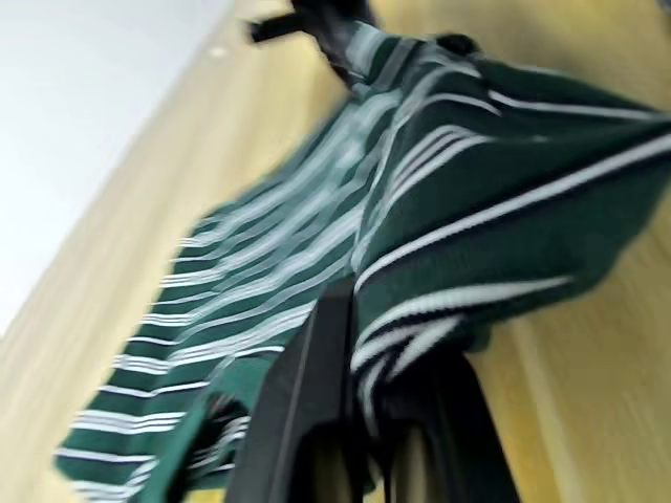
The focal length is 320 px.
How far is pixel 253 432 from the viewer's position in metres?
0.054

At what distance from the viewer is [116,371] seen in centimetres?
22.8

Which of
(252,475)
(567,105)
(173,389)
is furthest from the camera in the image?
(173,389)

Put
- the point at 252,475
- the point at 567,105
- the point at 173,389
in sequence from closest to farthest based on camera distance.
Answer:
the point at 252,475 → the point at 567,105 → the point at 173,389

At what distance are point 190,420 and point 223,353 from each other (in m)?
0.039

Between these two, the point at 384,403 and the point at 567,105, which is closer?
the point at 384,403

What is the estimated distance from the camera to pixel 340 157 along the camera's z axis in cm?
22.9

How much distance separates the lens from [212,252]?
0.892 ft

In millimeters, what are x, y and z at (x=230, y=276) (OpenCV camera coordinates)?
(-88, 5, 242)

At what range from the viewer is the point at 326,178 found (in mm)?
230

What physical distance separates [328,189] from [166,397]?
17.1 centimetres

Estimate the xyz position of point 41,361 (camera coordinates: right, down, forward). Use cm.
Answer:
(-36.1, 10.9, 37.5)

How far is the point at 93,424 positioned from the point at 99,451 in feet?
0.069

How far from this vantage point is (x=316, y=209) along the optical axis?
0.728 ft

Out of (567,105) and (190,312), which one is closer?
(567,105)

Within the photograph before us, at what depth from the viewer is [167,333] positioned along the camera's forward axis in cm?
23.6

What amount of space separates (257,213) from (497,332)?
0.688 ft

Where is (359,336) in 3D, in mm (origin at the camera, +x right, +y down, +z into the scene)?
(3, 13, 63)

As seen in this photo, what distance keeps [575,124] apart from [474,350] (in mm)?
106

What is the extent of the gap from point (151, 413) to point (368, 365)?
0.648 ft

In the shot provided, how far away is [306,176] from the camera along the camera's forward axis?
0.813 ft

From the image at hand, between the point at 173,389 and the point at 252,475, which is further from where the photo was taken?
the point at 173,389

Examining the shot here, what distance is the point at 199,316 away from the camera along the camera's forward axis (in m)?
0.230
